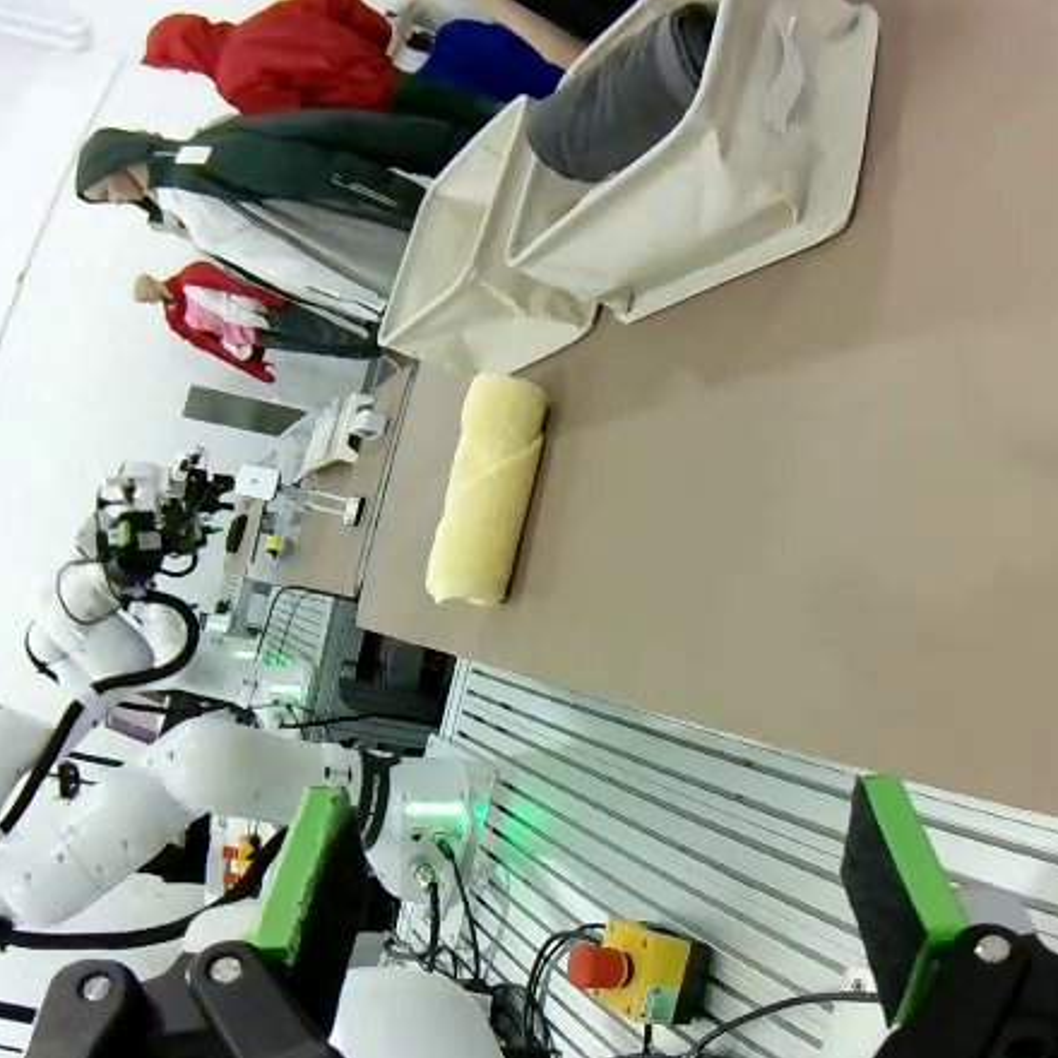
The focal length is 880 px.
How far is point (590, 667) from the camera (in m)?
0.66
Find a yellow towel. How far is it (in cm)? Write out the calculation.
Position in the image: (491, 486)
Edge pixels: (464, 601), (514, 378)
Apparent span = √((514 - 464)² + (601 - 378)²) = 229 px
True span ≈ 21.2 cm
Depth = focal length · true span / apparent span = 880 · 21.2 / 229 = 81.5 cm
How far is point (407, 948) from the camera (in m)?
1.10
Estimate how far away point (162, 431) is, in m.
4.20
